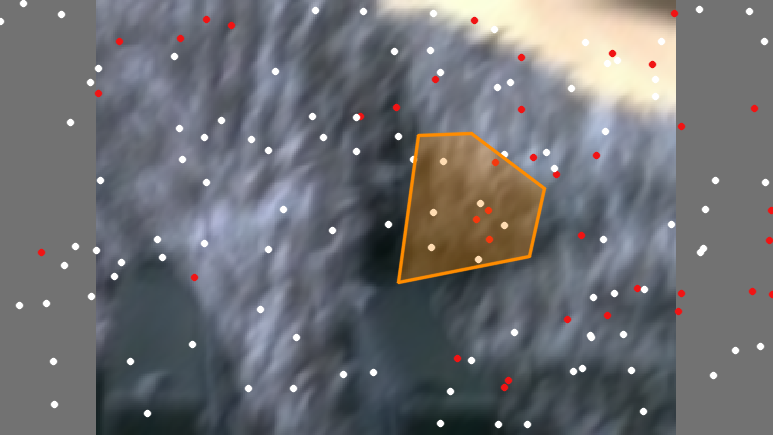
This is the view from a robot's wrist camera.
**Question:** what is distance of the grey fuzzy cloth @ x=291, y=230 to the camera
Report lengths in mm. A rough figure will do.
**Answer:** Approx. 84 millimetres

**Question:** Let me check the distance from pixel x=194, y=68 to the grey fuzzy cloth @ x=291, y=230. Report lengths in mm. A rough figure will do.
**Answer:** Approx. 17 millimetres

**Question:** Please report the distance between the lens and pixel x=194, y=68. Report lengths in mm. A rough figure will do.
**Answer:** Approx. 85 millimetres

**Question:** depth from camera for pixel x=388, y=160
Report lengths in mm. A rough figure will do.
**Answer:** Approx. 94 millimetres

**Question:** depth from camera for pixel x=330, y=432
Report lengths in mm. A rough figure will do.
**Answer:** Approx. 81 millimetres

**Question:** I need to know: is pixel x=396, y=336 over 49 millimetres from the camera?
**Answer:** Yes

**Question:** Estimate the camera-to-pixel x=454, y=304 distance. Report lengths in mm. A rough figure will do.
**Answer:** Approx. 99 millimetres

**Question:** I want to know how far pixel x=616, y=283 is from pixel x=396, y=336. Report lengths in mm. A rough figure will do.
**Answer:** Approx. 24 millimetres

